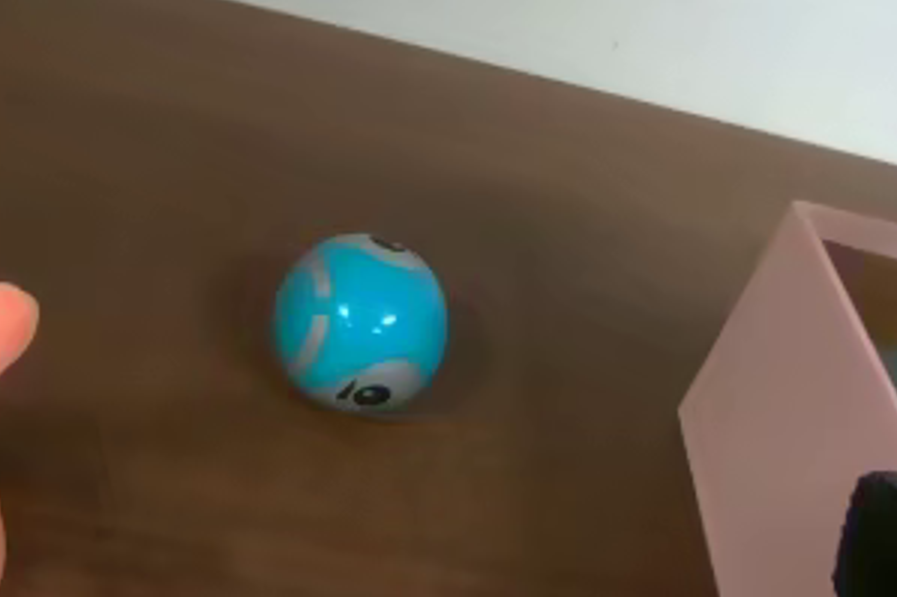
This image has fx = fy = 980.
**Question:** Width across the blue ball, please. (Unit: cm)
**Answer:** 5.7 centimetres

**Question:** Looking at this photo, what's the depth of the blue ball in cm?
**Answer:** 31.2 centimetres

